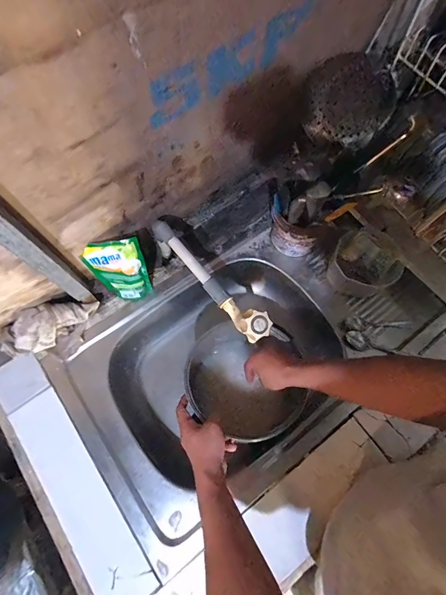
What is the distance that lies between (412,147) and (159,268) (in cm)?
56.5

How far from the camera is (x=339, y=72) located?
1.815ft

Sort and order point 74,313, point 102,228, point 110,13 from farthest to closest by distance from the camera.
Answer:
point 74,313, point 102,228, point 110,13

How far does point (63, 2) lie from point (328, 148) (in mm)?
465

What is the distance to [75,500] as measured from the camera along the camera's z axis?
1.835 ft

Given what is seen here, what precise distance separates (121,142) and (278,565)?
2.358 feet

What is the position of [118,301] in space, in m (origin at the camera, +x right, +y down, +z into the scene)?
(-0.232, 0.009, 0.698)

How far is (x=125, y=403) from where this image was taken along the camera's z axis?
25.28 inches

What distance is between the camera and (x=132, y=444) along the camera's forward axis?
601mm

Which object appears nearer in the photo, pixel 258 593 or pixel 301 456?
pixel 258 593

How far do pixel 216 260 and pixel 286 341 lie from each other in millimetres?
252

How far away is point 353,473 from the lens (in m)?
0.58

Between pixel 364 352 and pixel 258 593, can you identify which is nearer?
pixel 258 593

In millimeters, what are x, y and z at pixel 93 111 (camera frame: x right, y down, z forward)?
(-154, -221, 376)

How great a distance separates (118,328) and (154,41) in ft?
1.66

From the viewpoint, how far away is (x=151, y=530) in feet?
1.80

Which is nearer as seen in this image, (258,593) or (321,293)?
(258,593)

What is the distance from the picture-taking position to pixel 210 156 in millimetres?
603

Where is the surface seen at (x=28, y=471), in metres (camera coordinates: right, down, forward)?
(-0.360, 0.321, 0.578)

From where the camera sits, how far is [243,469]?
0.59 meters

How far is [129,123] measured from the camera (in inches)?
16.72

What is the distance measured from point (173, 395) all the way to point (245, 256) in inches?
14.77

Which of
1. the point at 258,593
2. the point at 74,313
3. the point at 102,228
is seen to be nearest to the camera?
the point at 258,593
